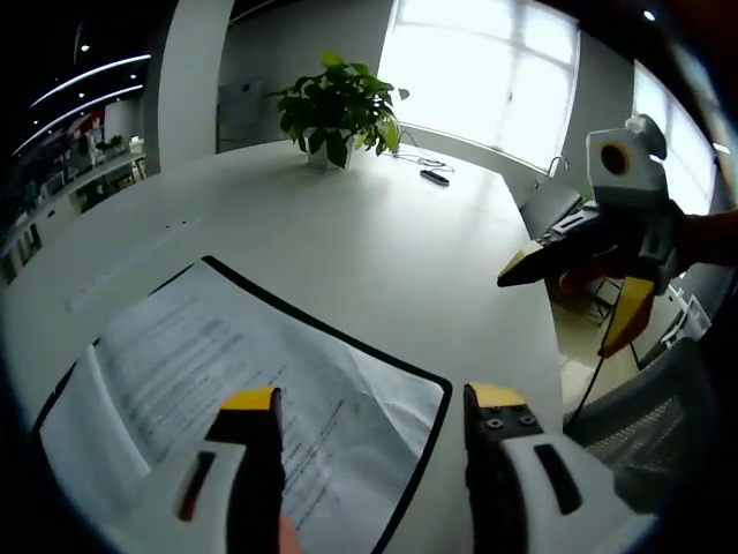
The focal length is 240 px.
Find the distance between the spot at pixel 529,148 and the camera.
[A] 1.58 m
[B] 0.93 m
[A]
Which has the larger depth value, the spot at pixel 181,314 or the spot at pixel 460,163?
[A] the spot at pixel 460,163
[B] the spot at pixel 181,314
[A]
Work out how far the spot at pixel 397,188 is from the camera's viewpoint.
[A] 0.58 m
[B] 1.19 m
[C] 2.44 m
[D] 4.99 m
[A]
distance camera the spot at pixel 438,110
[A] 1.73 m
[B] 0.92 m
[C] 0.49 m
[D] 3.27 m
[A]
